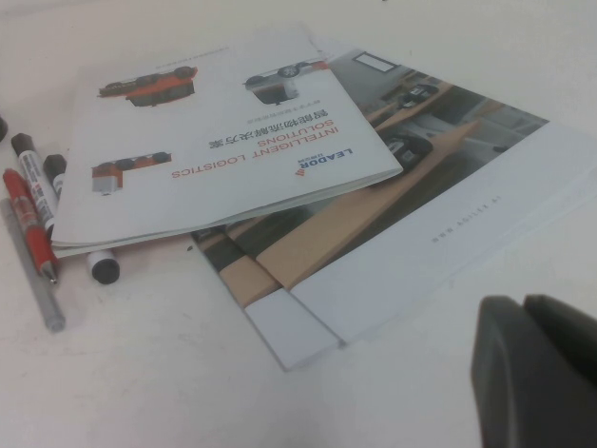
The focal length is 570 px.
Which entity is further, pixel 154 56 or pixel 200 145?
pixel 154 56

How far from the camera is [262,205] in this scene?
367 millimetres

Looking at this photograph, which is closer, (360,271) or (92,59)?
(360,271)

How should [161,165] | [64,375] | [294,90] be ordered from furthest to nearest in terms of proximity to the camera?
1. [294,90]
2. [161,165]
3. [64,375]

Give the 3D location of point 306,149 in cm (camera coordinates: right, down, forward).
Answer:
(0.6, -5.3, 41.1)

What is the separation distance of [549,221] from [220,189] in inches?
8.05

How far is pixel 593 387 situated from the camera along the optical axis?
8.2 centimetres

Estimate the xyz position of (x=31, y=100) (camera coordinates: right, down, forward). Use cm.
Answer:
(-25.4, -11.8, 55.0)

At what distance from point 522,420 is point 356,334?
21.1 cm

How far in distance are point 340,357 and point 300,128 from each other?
211 millimetres

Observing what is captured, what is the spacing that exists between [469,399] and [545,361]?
0.17 m

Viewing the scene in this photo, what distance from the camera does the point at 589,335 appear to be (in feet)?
0.31

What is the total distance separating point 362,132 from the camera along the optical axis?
16.44 inches

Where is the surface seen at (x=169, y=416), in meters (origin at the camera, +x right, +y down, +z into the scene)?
(-0.059, 0.088, 0.263)

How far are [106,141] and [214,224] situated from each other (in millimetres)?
159

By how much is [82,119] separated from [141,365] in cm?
28.8

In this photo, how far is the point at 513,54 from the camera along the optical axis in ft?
1.56

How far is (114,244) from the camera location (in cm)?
35.1

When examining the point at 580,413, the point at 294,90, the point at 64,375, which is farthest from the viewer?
the point at 294,90

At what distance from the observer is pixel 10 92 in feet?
1.87

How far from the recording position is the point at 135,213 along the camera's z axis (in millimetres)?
378

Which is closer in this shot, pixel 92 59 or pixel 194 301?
pixel 194 301

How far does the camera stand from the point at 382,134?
1.356 feet
